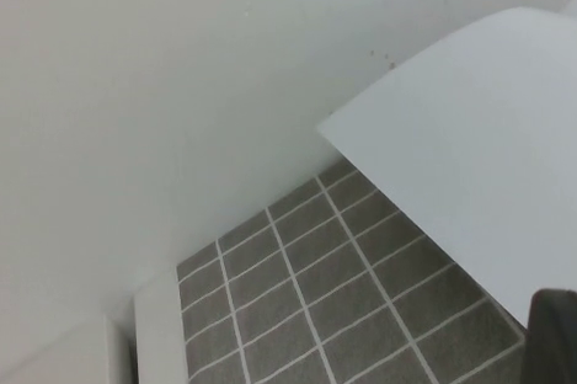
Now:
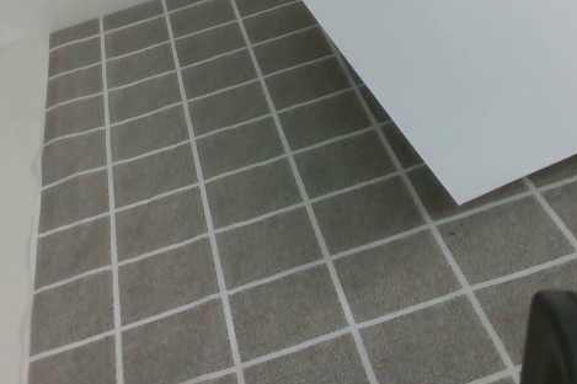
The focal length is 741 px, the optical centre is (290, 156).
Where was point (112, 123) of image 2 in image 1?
[244, 344]
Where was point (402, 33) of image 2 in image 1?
[486, 209]
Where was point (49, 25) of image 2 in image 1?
[174, 258]
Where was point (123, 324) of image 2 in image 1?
out of view
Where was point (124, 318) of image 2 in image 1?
out of view
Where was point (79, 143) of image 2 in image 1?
[219, 370]
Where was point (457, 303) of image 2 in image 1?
out of view
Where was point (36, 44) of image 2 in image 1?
[166, 279]
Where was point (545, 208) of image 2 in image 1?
out of view
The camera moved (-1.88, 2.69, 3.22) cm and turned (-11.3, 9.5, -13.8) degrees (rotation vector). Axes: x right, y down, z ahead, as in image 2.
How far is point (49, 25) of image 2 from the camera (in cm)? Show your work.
Match in image 1: (174, 258)
Lens distortion: small
Without the rotation = (174, 258) rotated by (11.3, -9.5, 13.8) degrees = (41, 66)
Parallax in y = 66 − 25 = 41 px
Pixels from centre = 66 − 156 = -90 px
Depth = (focal length × move down − pixels from centre × move ahead) ÷ parallax = (741 × 2.69 − (-90) × 3.22) ÷ 41 = (1993.29 − (-289.8)) ÷ 41 = 2283.09 ÷ 41 = 55.7 cm
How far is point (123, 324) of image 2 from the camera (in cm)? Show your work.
Match in image 1: out of view, so can't triangulate
Depth ≈ 33.2 cm
